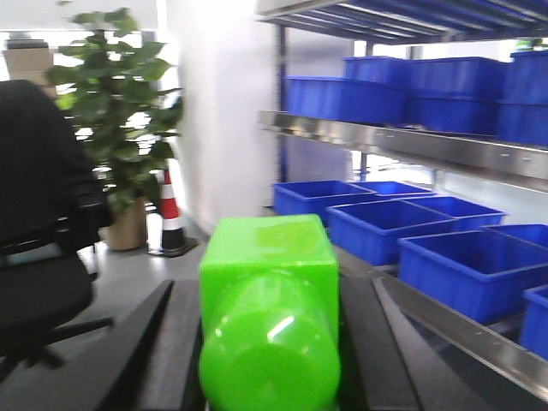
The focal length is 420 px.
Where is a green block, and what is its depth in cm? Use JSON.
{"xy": [269, 342], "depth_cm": 7.5}
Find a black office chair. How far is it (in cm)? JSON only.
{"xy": [38, 223], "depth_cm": 167.2}
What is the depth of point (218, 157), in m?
2.525
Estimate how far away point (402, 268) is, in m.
1.452
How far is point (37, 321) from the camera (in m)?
1.511
